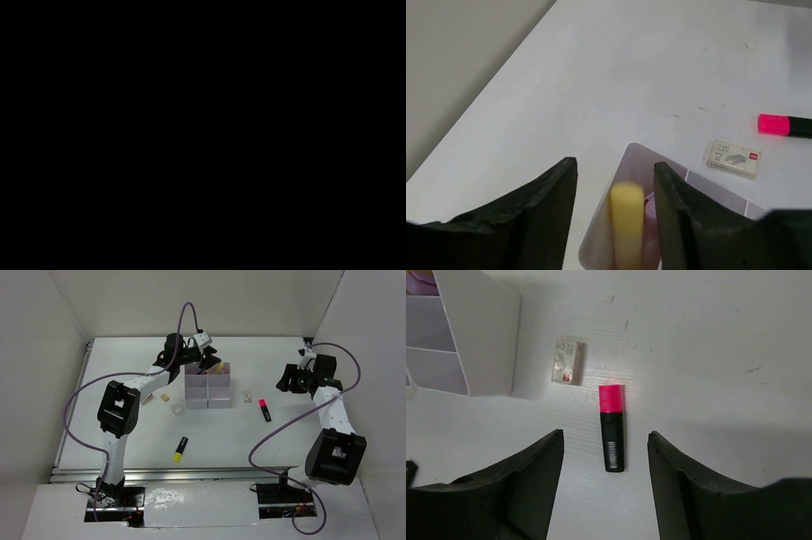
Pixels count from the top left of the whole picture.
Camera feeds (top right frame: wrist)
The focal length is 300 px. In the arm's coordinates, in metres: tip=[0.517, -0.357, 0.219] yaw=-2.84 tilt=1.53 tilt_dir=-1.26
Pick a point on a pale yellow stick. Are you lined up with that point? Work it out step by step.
Pale yellow stick: pixel (627, 226)
Spot straight below the gripper: (624, 208)
Error right in the image ≈ 0.001 m
Error up in the image ≈ -0.007 m
Image right, in the arm's axes = (cos(yaw), sin(yaw)) = (cos(-2.84), sin(-2.84)) = (-0.955, -0.297)
Image up, in the arm's axes = (-sin(yaw), cos(yaw)) = (0.297, -0.955)
Move = error right × image right + error up × image up = 0.001 × (-0.955, -0.297) + (-0.007) × (0.297, -0.955) = (-0.003, 0.006) m
New position = tip + move = (0.517, -0.357) + (-0.003, 0.006) = (0.514, -0.351) m
Length of the move = √((-0.003)² + 0.006²) = 0.007 m
Lined up (within 0.02 m)? 0.007 < 0.02, so yes
